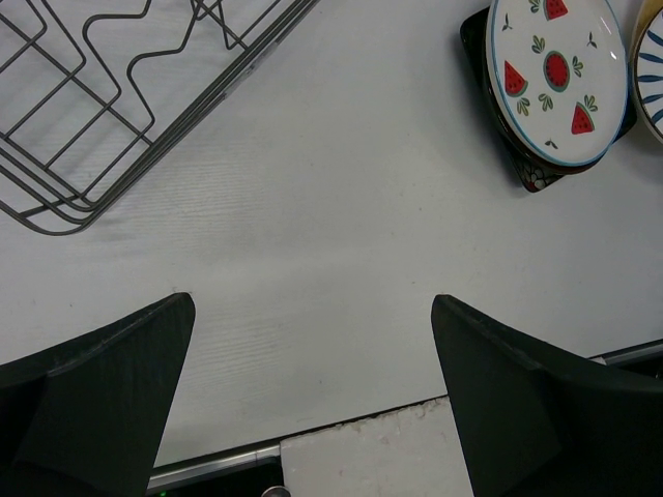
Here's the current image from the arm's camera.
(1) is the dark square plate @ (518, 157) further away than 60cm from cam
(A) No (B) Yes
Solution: (A) No
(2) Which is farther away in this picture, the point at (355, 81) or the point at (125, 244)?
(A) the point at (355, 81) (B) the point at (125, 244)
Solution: (A) the point at (355, 81)
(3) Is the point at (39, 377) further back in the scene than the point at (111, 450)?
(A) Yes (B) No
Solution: (B) No
